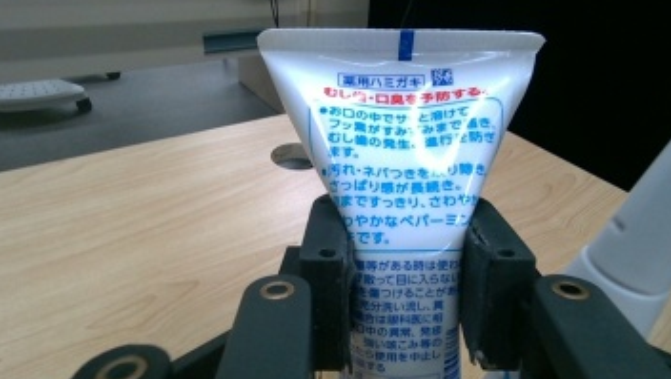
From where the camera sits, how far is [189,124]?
1.584 m

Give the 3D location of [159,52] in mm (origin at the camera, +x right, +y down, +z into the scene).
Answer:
(-517, -403, 1250)

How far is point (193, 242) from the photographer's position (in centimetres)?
28.9

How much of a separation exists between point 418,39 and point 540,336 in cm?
6.6

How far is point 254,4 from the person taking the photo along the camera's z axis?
1335mm

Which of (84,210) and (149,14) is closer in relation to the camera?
(84,210)

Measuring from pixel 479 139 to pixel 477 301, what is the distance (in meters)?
0.034

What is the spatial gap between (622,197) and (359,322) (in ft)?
1.314

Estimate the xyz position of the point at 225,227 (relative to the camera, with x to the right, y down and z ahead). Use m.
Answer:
(-0.079, 0.028, 0.305)

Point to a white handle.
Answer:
(670,193)

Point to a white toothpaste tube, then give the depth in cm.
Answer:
(406,136), 8.8 cm

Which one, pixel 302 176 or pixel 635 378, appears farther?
pixel 302 176

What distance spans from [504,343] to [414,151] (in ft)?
0.139

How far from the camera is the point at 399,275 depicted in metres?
0.084

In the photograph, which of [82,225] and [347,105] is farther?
[82,225]

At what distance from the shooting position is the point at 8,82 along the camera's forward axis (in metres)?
1.094

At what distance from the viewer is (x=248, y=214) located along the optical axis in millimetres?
319

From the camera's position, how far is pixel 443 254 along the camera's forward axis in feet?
0.278

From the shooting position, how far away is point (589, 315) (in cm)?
6.2
